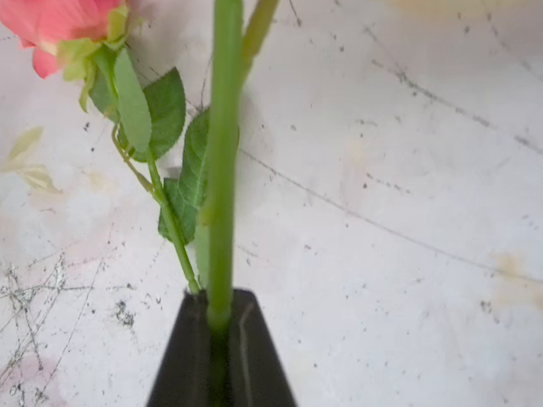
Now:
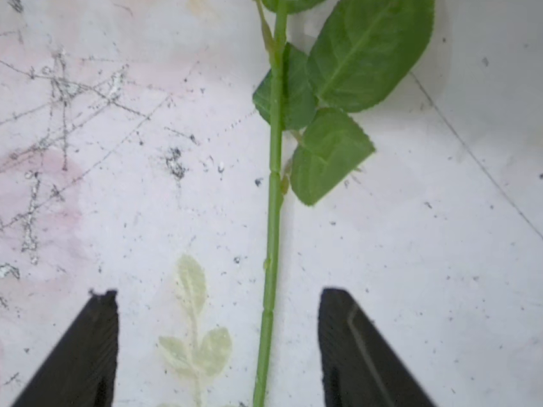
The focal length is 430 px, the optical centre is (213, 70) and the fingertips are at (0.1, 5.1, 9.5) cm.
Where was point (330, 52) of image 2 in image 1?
[190, 171]
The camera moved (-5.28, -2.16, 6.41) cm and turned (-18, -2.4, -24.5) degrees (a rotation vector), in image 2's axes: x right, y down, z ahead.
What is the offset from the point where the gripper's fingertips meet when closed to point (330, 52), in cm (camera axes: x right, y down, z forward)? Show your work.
Match in image 1: (190, 171)
Lens distortion: small
Corrected for the turn = (190, 171) rotated by (18, 2.4, 24.5) degrees = (197, 24)
Parallax in x = 197 - 330 = -133 px
Pixels from centre = 197 - 213 = -16 px
Depth = (focal length * move right - pixels from centre * move ahead) / parallax = (430 * (-5.28) - (-16) * 6.41) / (-133) = (-2270.4 - (-102.56)) / (-133) = -2167.84 / (-133) = 16.3 cm
Right of the camera = (x - centre x) * depth / focal length = (330 - 213) * 16.3 / 430 = 4.4 cm
Down from the camera = (y - centre y) * depth / focal length = (52 - 70) * 16.3 / 430 = -0.7 cm
Offset = (right, down, depth) - fingertips = (4.4, -0.7, 16.3) - (0.1, 5.1, 9.5) = (4.3, -5.8, 6.8) cm
Between the fingers? no
